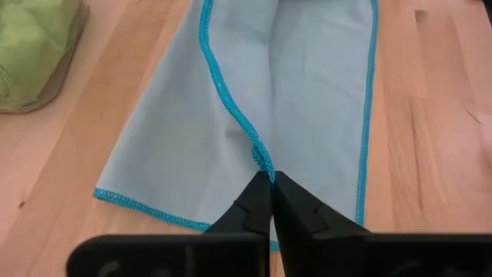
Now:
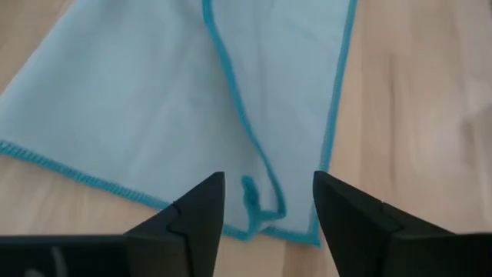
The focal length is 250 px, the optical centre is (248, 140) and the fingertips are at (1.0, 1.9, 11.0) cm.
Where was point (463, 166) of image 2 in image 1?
[484, 196]
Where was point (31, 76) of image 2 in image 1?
[127, 140]
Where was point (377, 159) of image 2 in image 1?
[406, 192]
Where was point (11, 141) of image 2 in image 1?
[119, 193]
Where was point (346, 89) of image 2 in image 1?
[373, 130]
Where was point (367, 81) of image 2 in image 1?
[391, 122]
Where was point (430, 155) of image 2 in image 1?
[453, 186]
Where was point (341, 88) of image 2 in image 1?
[369, 129]
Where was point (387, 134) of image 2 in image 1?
[413, 168]
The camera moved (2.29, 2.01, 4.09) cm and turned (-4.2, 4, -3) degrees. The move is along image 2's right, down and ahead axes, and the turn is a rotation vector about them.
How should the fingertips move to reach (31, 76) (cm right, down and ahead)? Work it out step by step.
In image 1: (127, 140)
Lens distortion: small
With the camera's turn undone = (127, 140) rotated by (4.2, -4, 3) degrees = (105, 114)
Shift in x = 105 - 31 = 74 px
Pixels from centre = 105 - 248 = -143 px
Depth = (focal length · move right - pixels from centre · move ahead) / shift = (250 · 2.29 - (-143) · 4.09) / 74 = (572.5 - (-584.87)) / 74 = 1157.37 / 74 = 15.6 cm
Right of the camera ≈ -13.7 cm
Down from the camera ≈ -4.1 cm
Offset = (right, down, depth) - fingertips = (-13.7, -4.1, 15.6) - (1.0, 1.9, 11.0) = (-14.7, -6.0, 4.6) cm
Between the fingers? no
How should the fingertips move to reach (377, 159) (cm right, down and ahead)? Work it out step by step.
In image 1: (406, 192)
Lens distortion: small
With the camera's turn undone = (406, 192) rotated by (4.2, -4, 3) degrees = (378, 179)
Shift in y = 179 - 159 = 20 px
Pixels from centre = 179 - 140 = 39 px
Depth = (focal length · move down - pixels from centre · move ahead) / shift = (250 · 2.01 - 39 · 4.09) / 20 = (502.5 - 159.51) / 20 = 342.99 / 20 = 17.1 cm
Right of the camera = (x - centre x) · depth / focal length = (377 - 248) · 17.1 / 250 = 8.8 cm
Down from the camera = (y - centre y) · depth / focal length = (159 - 140) · 17.1 / 250 = 1.3 cm
Offset = (right, down, depth) - fingertips = (8.8, 1.3, 17.1) - (1.0, 1.9, 11.0) = (7.8, -0.6, 6.1) cm
Between the fingers? no
